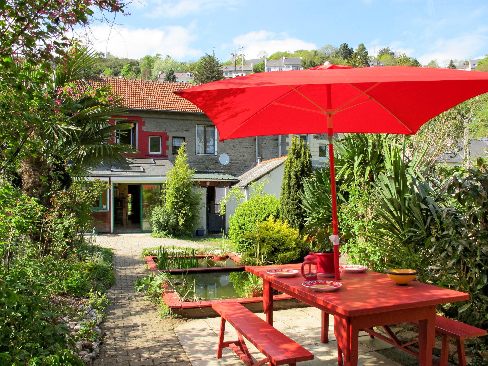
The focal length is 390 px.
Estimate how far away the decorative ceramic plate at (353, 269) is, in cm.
410.5
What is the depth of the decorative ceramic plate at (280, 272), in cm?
390.0
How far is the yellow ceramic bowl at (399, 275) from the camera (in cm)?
340.2
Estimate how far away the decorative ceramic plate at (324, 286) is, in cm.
327.7
